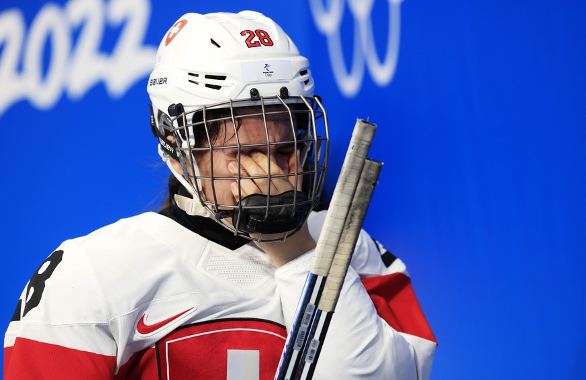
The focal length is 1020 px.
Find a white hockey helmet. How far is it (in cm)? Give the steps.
Location: (231, 85)
Edge pixels: (199, 15), (282, 238)
Span in the image = √((282 − 199)² + (238 − 15)²) = 238 px
Real span ≈ 33.0 cm
Distance = focal length × real span / span in the image = 1020 × 33.0 / 238 = 141.4 cm
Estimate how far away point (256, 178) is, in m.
1.36
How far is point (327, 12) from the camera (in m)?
1.81
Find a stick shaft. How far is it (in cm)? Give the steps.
Location: (343, 197)
Edge pixels: (317, 274), (367, 122)
Span in the image = √((367 − 317)² + (274 − 122)²) = 160 px
Real span ≈ 17.9 cm
Distance = focal length × real span / span in the image = 1020 × 17.9 / 160 = 114.1 cm
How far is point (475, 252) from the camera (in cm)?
169.1
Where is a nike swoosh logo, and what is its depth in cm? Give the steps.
Location: (159, 324)
Edge pixels: (136, 329), (194, 309)
Span in the image = √((194 − 136)² + (329 − 309)²) = 61 px
Real span ≈ 8.3 cm
Distance = focal length × real span / span in the image = 1020 × 8.3 / 61 = 138.8 cm
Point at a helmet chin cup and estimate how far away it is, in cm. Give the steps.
Location: (271, 213)
Edge pixels: (232, 219), (310, 207)
Span in the image = √((310 − 232)² + (219 − 207)²) = 79 px
Real span ≈ 10.5 cm
Distance = focal length × real span / span in the image = 1020 × 10.5 / 79 = 135.6 cm
